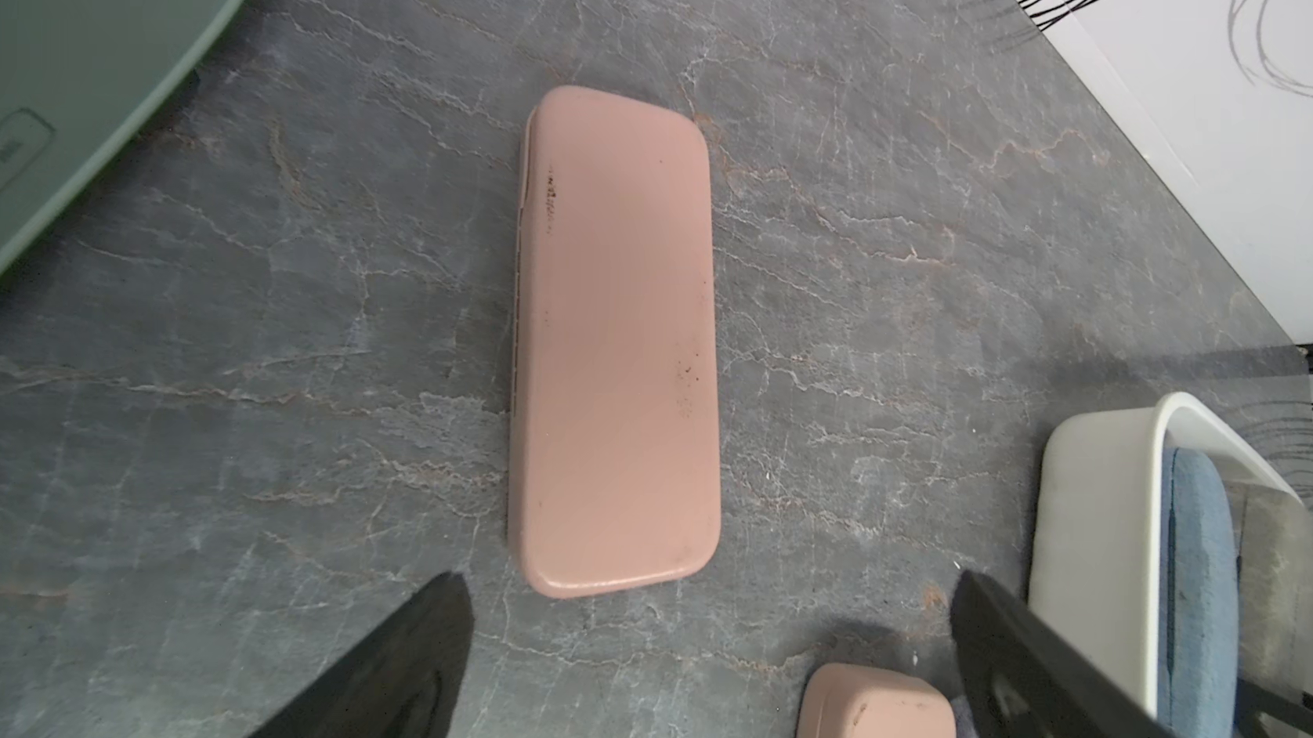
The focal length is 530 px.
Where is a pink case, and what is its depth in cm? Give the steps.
Pixel: (617, 338)
Endpoints: (515, 342), (714, 342)
Span in pixels = 714 - 515 = 199 px
Physical span ~ 7.0 cm
Distance = focal length * physical span / span in pixels = 530 * 7.0 / 199 = 18.6 cm
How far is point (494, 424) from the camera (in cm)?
18.6
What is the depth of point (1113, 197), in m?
0.466
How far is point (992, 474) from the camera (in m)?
0.318
